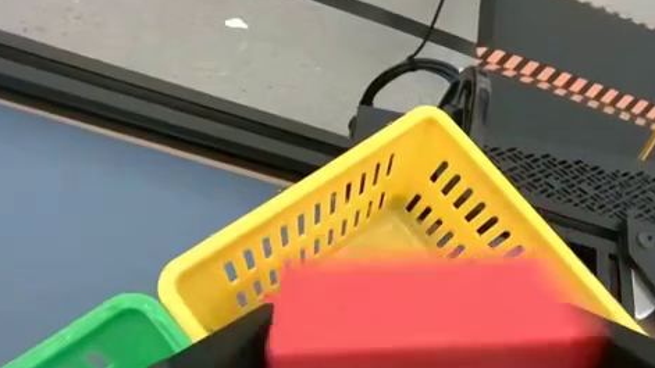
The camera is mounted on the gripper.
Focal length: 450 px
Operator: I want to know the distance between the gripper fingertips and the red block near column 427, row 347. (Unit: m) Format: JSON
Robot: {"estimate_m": 0.029}
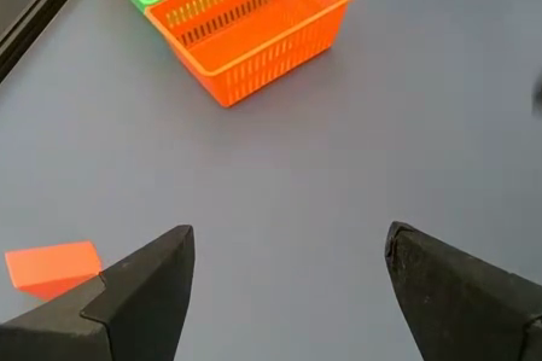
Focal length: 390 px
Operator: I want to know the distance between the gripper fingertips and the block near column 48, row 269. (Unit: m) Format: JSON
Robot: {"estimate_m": 0.211}
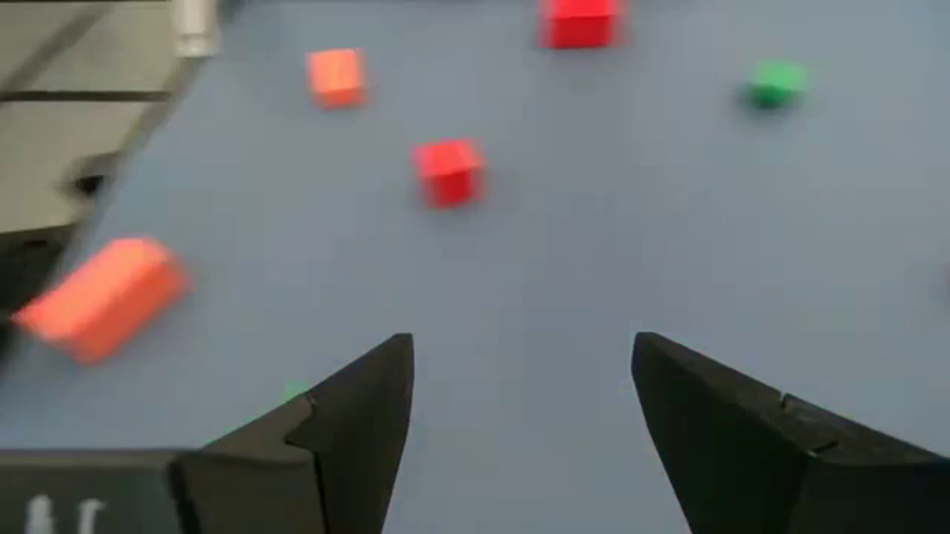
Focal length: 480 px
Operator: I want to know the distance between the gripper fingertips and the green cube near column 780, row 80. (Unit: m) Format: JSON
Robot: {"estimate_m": 0.349}
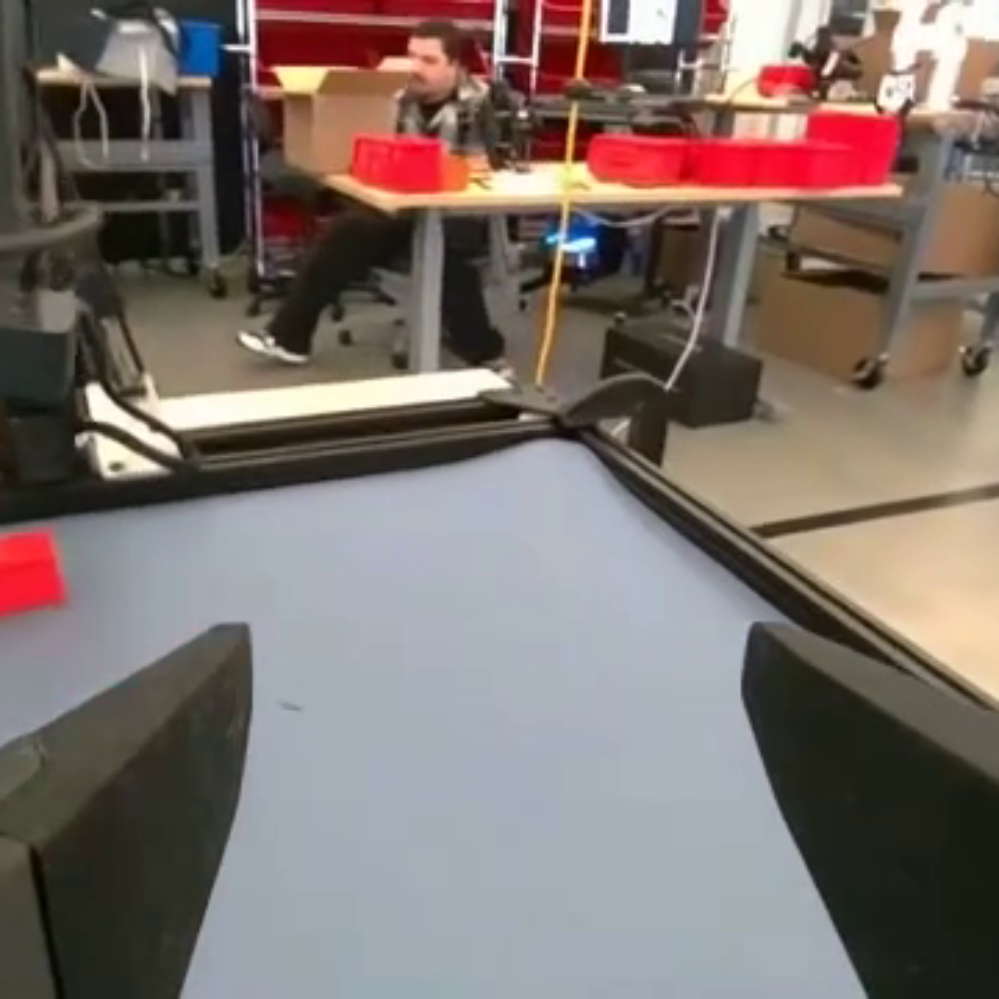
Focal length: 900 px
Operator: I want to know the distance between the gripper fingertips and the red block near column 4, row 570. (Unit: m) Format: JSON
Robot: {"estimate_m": 0.389}
